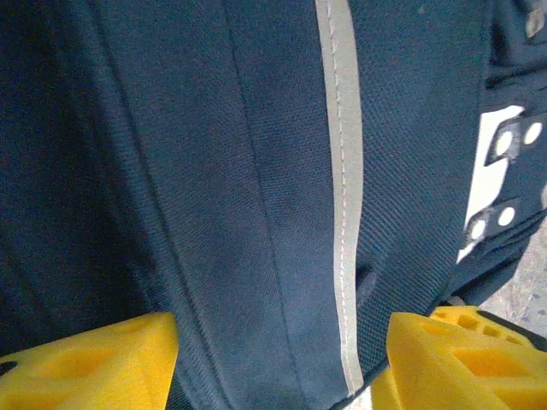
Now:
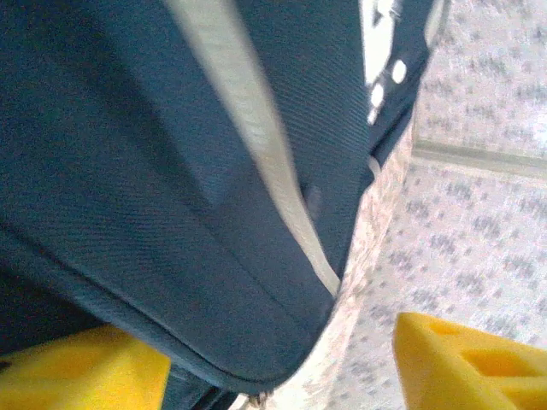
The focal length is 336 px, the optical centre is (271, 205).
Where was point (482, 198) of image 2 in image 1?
out of view
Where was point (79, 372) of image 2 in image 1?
on the gripper
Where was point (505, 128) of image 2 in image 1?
out of view
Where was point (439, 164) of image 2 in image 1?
out of view
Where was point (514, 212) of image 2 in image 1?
out of view
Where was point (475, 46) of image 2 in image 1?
out of view
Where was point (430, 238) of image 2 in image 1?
out of view
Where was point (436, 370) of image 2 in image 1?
on the gripper
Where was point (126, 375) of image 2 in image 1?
on the gripper
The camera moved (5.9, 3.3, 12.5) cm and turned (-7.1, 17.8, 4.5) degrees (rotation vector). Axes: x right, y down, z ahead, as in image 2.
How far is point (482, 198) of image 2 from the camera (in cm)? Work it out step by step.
Same point in image 1: out of view, so can't triangulate
Depth by eye ~ 65.6 cm
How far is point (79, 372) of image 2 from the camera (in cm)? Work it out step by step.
Same point in image 1: it moves with the camera, so can't triangulate
Depth by eye ~ 6.1 cm
